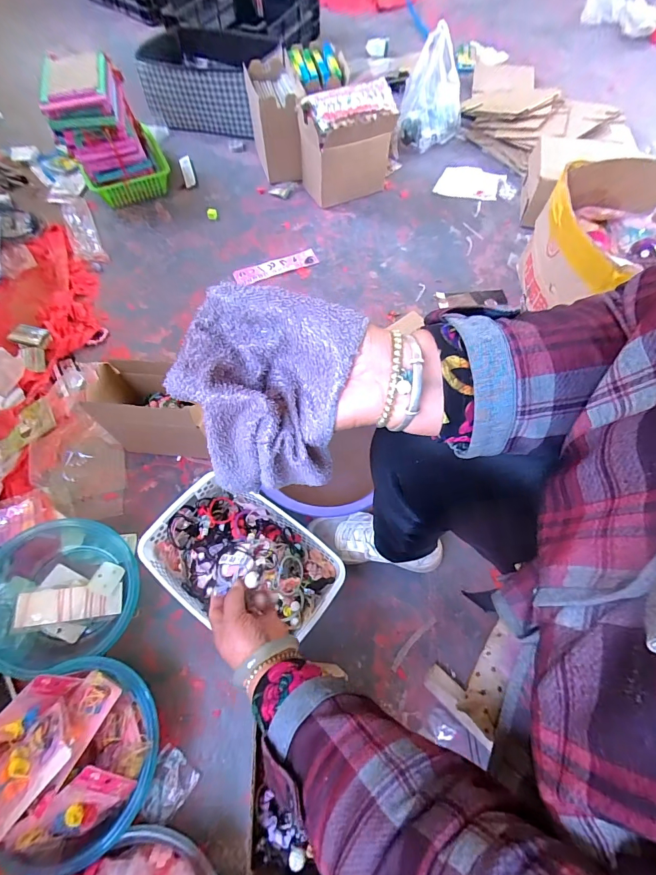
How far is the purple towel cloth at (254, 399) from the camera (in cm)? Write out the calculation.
Edge pixels: (282, 289), (231, 492)
Actual size ≈ 15.2 cm
Size in the image = √((282 − 231)² + (492 − 289)²) = 209 px
Focal length ≈ 390 px
Depth = focal length × actual size ÷ size in the image = 390 × 15.2 ÷ 209 = 28.4 cm
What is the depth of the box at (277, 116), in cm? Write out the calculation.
Edge pixels: (274, 51), (296, 183)
Actual size ≈ 42.0 cm
Size in the image = √((296 − 274)² + (183 − 51)²) = 134 px
Depth = focal length × actual size ÷ size in the image = 390 × 42.0 ÷ 134 = 122.2 cm
